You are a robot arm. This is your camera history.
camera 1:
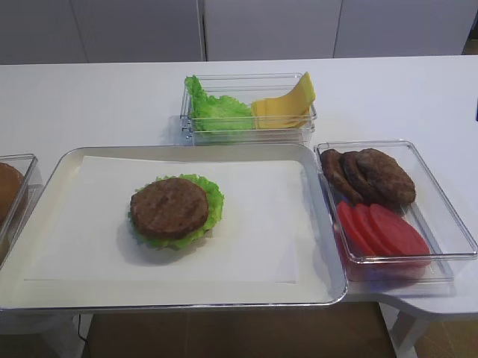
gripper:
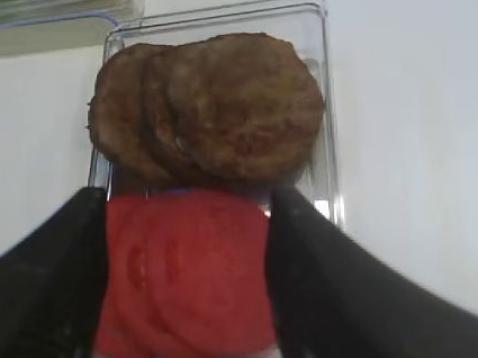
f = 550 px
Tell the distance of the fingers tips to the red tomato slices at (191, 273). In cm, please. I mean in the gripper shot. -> 16.2 cm
